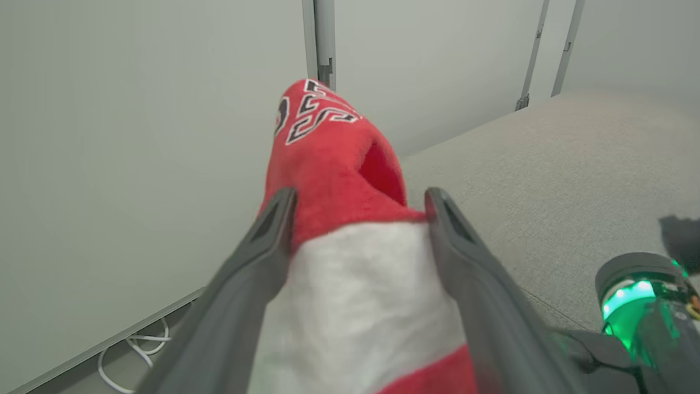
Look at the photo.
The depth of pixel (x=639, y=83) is 1.044 m.
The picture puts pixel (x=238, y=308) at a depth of 0.073 m.
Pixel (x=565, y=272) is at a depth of 0.373 m.
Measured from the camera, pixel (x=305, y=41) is 0.656 m away.
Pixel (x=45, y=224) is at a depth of 0.506 m.
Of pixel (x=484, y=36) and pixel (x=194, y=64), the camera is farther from pixel (x=484, y=36).
